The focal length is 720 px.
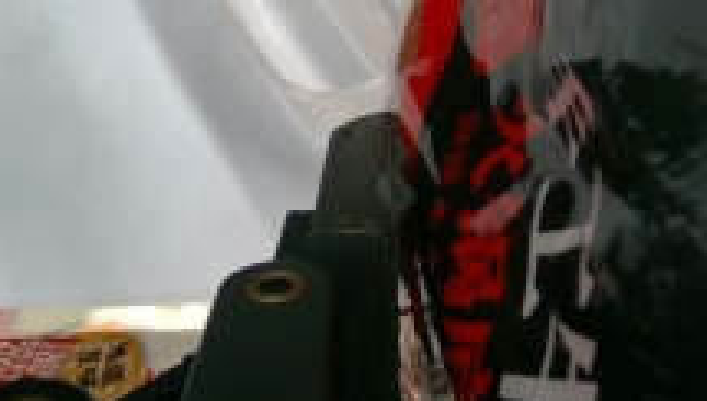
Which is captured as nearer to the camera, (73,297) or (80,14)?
(73,297)

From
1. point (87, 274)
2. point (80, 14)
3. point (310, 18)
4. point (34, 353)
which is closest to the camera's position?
point (34, 353)

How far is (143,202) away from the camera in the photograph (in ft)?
0.868

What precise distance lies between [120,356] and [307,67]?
0.122 m

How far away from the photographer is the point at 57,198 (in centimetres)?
27.2

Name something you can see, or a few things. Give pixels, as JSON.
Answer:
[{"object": "packet", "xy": [603, 146]}]

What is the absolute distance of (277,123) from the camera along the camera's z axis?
0.267 m

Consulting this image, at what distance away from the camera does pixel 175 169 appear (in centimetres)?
26.7

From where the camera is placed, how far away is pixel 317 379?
6.3 centimetres

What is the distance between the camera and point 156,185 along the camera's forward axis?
0.266m

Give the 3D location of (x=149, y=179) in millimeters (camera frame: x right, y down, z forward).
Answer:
(-74, -9, 268)

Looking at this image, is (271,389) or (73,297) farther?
(73,297)

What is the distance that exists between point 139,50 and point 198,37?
0.082ft

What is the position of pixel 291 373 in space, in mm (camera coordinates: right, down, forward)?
(-5, 15, 64)

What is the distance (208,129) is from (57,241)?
66 mm

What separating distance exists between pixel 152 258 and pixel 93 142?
58mm

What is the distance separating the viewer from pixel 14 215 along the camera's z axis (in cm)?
27.3

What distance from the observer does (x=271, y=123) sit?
267mm
